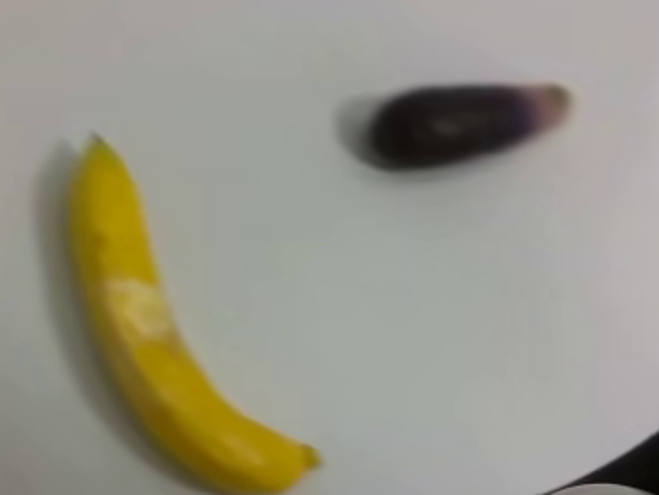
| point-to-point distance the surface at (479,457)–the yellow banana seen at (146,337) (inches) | 7.9 |
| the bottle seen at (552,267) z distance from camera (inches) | Not visible |
